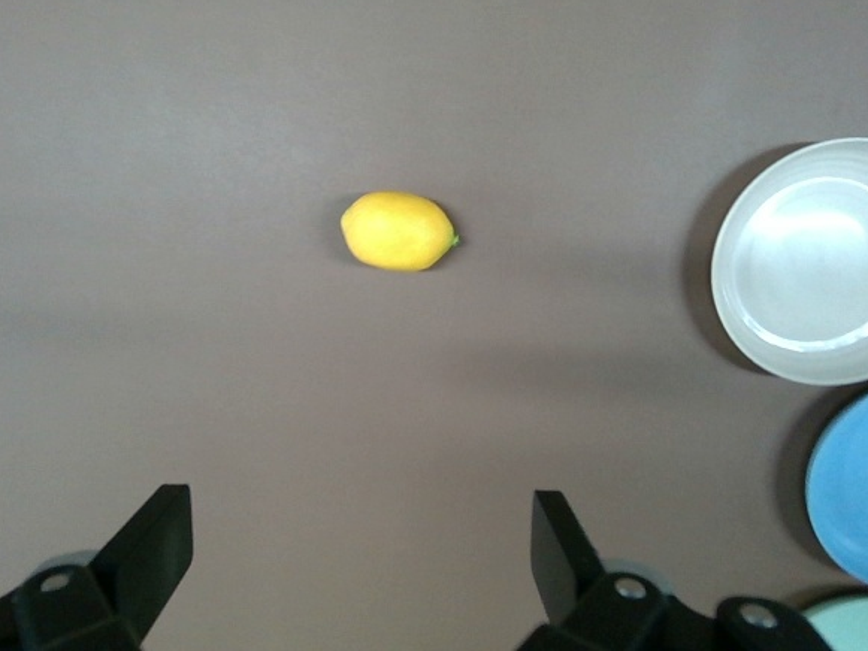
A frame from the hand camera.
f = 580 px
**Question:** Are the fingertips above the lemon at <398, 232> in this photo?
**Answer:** no

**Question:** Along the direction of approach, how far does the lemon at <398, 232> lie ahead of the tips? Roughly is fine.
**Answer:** 28 centimeters

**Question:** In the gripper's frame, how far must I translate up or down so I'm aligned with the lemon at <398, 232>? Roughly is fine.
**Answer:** up by 9 centimeters

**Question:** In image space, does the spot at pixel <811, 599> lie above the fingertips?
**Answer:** no

